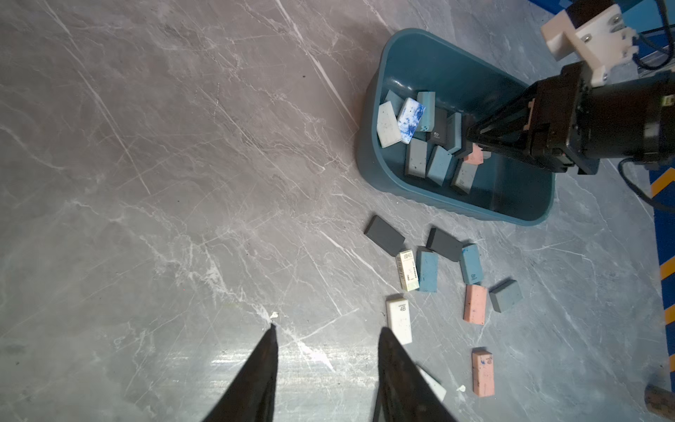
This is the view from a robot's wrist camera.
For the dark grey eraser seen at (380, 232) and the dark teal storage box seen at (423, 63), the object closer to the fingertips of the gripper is the dark grey eraser.
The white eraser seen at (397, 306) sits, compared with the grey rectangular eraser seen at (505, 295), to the left in the photo.
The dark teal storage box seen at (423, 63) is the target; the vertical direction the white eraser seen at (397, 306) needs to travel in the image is up.
